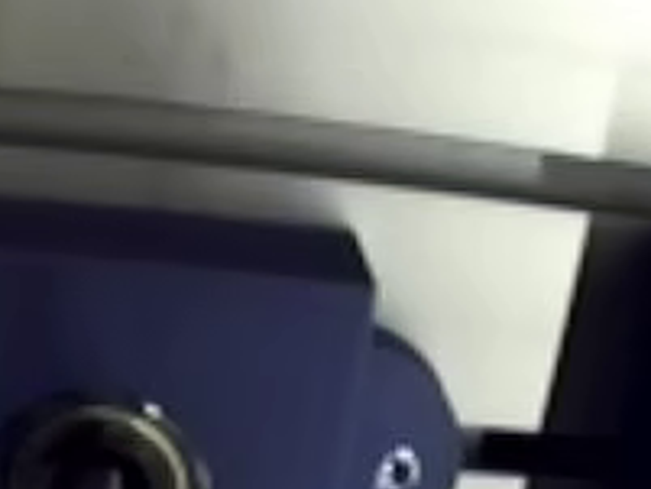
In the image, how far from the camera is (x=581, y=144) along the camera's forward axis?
19.8 centimetres

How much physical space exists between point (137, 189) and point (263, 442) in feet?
0.15

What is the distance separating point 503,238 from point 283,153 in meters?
0.04

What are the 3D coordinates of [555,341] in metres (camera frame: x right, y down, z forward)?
(0.039, 0.016, 0.209)

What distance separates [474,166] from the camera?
206mm

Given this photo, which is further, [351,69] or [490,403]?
[490,403]

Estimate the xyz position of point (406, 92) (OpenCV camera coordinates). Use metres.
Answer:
(0.013, -0.024, 0.193)

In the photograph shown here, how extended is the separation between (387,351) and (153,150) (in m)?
0.05

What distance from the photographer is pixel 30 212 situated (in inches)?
7.26

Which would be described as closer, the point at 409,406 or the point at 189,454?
the point at 189,454

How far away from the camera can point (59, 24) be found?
0.604 ft

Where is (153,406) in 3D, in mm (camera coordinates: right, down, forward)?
(-25, 23, 179)

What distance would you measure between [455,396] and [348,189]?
4.2 cm

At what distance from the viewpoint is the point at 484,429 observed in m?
0.22

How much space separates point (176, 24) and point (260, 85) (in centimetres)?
1.6

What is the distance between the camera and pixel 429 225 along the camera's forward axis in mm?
201

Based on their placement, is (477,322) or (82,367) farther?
(477,322)

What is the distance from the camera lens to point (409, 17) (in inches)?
7.44

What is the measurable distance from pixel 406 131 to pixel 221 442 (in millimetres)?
59

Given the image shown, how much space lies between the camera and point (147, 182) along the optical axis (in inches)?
7.66

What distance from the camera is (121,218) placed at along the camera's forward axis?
0.19 metres
